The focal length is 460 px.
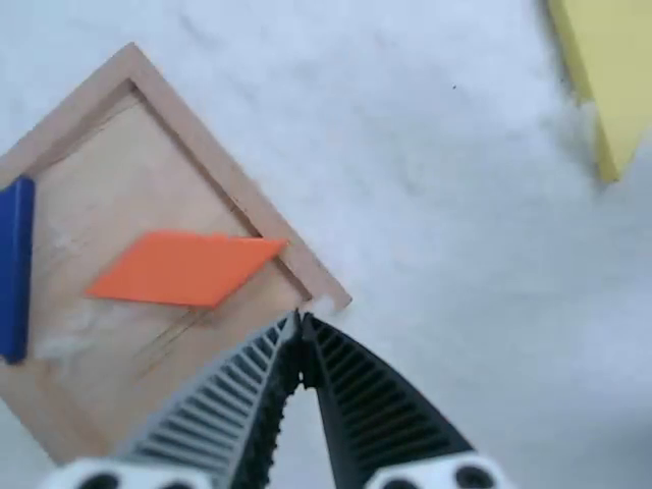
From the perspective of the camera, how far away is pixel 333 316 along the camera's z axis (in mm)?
164

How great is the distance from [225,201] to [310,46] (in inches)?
2.37

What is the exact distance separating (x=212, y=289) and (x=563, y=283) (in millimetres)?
123

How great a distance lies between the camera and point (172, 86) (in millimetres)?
160

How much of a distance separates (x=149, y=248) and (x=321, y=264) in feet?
0.20

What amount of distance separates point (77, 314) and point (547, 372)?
0.548 ft

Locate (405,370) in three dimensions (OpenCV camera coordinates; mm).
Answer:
(32, 47, 164)

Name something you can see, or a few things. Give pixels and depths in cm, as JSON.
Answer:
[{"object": "orange parallelogram", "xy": [183, 268], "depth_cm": 16.2}, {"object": "tray", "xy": [203, 154], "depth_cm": 16.1}]

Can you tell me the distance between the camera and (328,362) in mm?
110

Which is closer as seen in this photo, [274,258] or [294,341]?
[294,341]

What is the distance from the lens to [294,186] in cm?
16.2

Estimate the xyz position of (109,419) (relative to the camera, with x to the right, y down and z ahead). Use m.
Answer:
(-0.073, 0.064, 0.165)

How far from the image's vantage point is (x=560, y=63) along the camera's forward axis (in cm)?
15.7

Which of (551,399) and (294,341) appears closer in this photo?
(294,341)

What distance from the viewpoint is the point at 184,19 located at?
158mm

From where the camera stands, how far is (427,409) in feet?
0.31

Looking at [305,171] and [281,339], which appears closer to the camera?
[281,339]

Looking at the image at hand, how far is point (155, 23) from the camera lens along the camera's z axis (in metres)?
0.16
